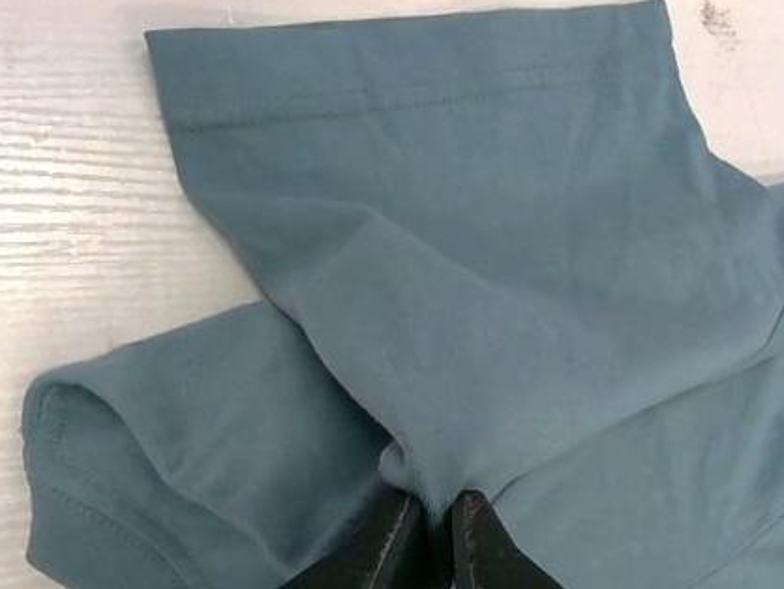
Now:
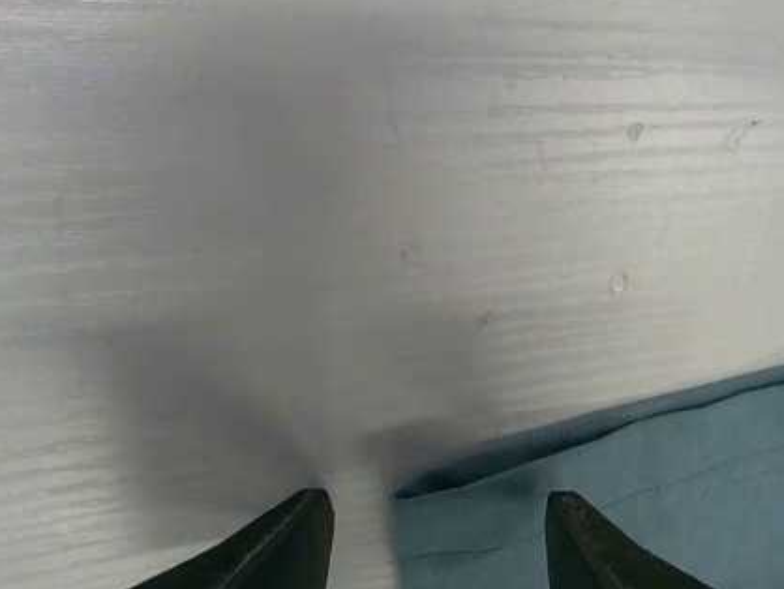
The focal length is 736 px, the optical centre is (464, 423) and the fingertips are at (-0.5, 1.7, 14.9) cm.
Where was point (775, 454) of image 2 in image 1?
[466, 82]
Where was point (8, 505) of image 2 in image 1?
out of view
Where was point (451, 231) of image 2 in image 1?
out of view
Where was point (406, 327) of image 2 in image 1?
out of view
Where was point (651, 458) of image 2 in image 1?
[360, 60]
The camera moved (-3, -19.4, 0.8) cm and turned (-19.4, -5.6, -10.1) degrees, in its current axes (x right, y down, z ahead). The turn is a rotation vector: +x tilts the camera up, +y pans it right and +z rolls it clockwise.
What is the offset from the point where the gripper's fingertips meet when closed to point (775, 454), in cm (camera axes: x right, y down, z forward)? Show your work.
Same point in image 1: (466, 82)
Lens distortion: small
Corrected for the turn = (466, 82) rotated by (19.4, 5.6, 10.1) degrees = (652, -284)
Shift in y = -284 - 454 = -738 px
Pixels from centre = -284 - 423 = -707 px
Depth = (focal length * move down - pixels from centre * move ahead) / shift = (736 * (-19.4) - (-707) * 0.8) / (-738) = (-14278.4 - (-565.6)) / (-738) = -13712.8 / (-738) = 18.6 cm
Right of the camera = (x - centre x) * depth / focal length = (775 - 464) * 18.6 / 736 = 7.9 cm
Down from the camera = (y - centre y) * depth / focal length = (454 - 423) * 18.6 / 736 = 0.8 cm
From the fingertips = (right, down, depth) - fingertips = (7.9, 0.8, 18.6) - (-0.5, 1.7, 14.9) = (8.4, -0.9, 3.7) cm
Between the fingers? no
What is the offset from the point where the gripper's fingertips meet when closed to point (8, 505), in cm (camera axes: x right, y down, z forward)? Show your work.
Same point in image 1: out of view, so can't triangulate
Depth: about 13.0 cm
Right of the camera: about -8.2 cm
Down from the camera: about 1.5 cm
From the fingertips = (right, down, depth) - fingertips = (-8.2, 1.5, 13.0) - (-0.5, 1.7, 14.9) = (-7.7, -0.2, -1.9) cm
Between the fingers? no
